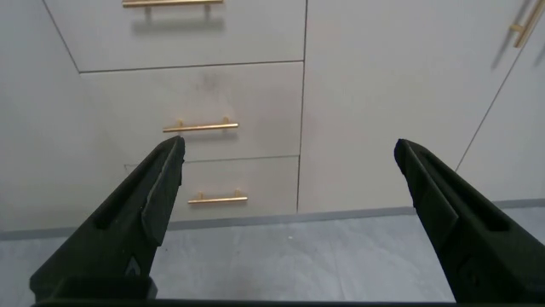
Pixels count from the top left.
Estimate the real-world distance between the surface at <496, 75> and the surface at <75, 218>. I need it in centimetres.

112.4 centimetres.

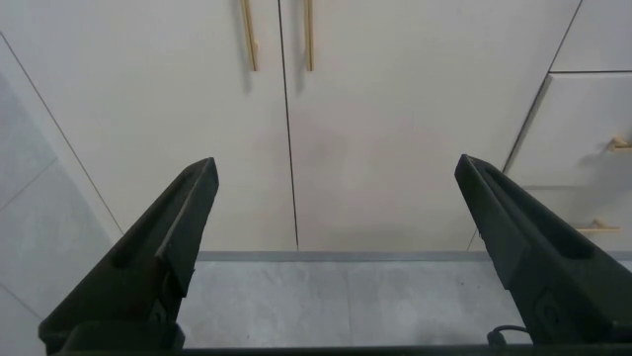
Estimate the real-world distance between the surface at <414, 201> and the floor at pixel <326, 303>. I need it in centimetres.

32.5 centimetres.

